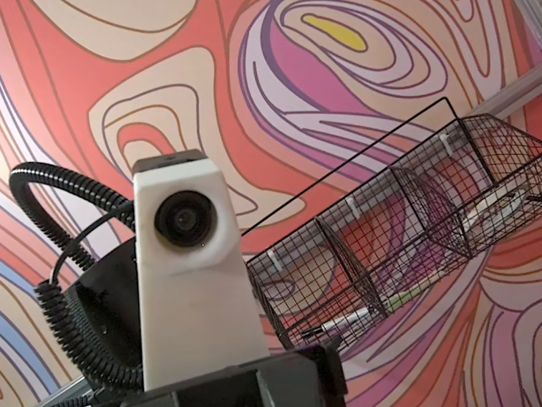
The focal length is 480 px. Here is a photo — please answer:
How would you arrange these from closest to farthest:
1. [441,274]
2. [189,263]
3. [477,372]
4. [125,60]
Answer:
[189,263]
[441,274]
[125,60]
[477,372]

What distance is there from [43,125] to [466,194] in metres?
0.605

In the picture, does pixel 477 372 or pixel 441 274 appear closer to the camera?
pixel 441 274

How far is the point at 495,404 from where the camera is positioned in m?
0.725

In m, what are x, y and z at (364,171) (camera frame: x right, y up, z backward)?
(0.130, 0.042, -0.693)

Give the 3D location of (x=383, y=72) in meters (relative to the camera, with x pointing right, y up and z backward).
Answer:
(0.158, 0.175, -0.693)

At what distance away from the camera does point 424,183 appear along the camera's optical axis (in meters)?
0.689

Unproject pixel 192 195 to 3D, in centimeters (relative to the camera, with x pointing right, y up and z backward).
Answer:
(-3.0, 0.3, -18.0)

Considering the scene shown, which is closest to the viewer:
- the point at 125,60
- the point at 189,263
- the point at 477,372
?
the point at 189,263

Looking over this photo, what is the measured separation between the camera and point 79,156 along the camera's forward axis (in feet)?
2.183

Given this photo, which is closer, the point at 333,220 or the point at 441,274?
the point at 441,274

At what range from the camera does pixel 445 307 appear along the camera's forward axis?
0.717 m

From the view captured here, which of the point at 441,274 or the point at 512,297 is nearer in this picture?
the point at 441,274

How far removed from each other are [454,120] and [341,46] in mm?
185

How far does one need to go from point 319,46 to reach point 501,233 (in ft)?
1.091

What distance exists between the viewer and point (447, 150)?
683mm

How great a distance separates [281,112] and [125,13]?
25.3 cm

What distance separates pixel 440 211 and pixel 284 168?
8.99 inches

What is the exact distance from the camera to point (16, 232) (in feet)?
2.169

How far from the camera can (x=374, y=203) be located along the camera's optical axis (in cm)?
67.7

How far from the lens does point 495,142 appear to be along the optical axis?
2.298 feet

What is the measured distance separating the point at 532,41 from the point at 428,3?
16.0cm

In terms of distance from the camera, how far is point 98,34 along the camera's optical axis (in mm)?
662
